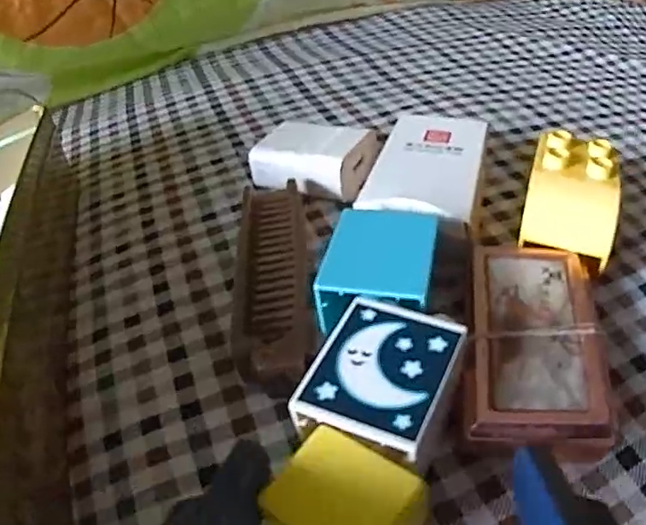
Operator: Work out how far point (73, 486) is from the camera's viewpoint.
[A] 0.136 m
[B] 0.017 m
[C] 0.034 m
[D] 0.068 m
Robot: A
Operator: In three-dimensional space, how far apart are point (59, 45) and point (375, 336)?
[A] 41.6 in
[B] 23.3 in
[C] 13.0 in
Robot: C
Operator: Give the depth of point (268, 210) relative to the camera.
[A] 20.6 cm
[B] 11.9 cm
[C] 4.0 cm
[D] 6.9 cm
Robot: A
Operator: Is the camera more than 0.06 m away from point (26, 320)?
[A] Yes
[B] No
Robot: A
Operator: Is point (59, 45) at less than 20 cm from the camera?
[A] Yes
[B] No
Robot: B
